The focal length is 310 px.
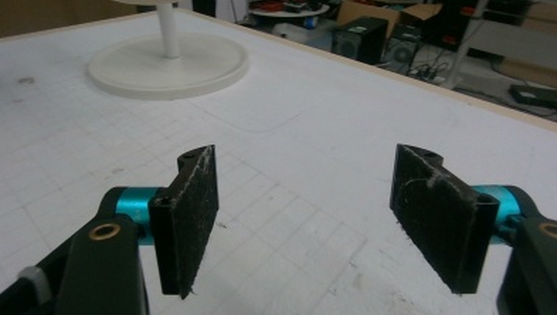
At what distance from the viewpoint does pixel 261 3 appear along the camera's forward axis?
2770 millimetres

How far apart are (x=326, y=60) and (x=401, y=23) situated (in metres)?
2.209

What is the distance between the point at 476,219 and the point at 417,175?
0.97 inches

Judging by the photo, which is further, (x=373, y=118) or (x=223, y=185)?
(x=373, y=118)

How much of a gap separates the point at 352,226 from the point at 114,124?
24.5cm

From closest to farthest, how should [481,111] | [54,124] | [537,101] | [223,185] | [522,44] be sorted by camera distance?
[223,185] → [54,124] → [481,111] → [522,44] → [537,101]

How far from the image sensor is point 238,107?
0.338 m

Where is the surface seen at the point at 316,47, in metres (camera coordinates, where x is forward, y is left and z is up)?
(2.452, -0.305, 0.876)

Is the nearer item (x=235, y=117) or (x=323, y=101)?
(x=235, y=117)

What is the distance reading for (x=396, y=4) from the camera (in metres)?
2.604

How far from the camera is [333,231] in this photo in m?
0.211

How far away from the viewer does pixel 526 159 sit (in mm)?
288

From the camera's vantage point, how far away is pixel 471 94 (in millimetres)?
1898

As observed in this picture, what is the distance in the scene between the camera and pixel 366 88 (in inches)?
15.32

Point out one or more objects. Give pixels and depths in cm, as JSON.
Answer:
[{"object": "white gridded mat", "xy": [306, 135], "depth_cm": 30.1}, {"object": "white stand", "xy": [167, 64], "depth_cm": 39.7}]

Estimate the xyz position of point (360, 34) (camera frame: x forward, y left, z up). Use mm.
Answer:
(1581, -422, 630)

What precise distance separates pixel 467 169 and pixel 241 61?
29.1 centimetres

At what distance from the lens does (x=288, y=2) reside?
9.222ft
